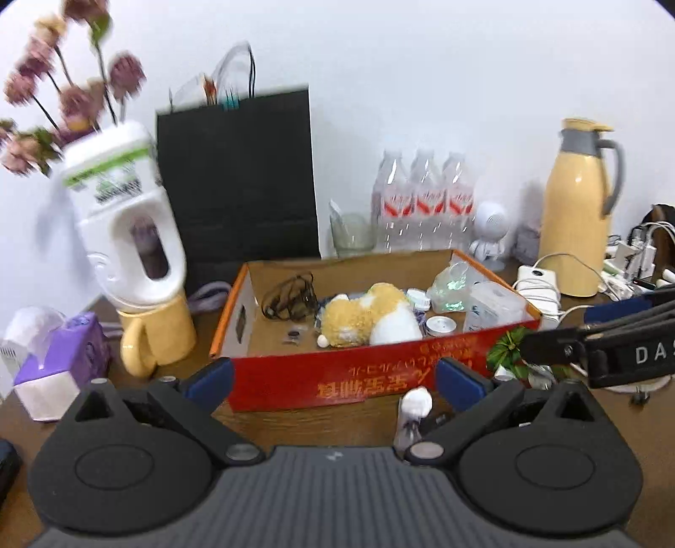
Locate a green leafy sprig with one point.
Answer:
(508, 350)

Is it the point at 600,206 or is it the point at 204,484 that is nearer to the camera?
the point at 204,484

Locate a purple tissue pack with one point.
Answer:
(63,363)

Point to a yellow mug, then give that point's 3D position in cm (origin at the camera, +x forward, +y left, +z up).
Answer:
[156,333], at (32.6, 21.3, -6.0)

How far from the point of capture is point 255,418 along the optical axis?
0.273 metres

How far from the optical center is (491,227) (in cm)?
54.8

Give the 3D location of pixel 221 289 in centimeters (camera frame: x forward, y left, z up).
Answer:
(46.6, 17.9, -1.1)

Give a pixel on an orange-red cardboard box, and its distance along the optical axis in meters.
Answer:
(359,375), 0.272 meters

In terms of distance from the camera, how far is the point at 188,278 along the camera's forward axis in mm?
488

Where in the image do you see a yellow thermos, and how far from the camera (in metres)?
(578, 211), 0.402 metres

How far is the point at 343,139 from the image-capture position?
0.530 meters

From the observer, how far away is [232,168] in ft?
1.424

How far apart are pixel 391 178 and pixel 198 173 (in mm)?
327

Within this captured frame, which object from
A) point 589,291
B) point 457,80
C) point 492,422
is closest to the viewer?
point 492,422

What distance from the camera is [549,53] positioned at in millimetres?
453

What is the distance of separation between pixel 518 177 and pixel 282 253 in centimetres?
52.8

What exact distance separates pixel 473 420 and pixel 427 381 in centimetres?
23.5

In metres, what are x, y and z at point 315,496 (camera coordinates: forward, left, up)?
(0.047, 0.004, -0.038)

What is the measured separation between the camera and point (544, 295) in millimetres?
394

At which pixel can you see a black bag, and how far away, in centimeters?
(236, 177), 43.9 centimeters

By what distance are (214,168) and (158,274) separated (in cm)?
17.9

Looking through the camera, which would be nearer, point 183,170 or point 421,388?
point 421,388

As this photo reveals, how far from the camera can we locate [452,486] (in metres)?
0.048
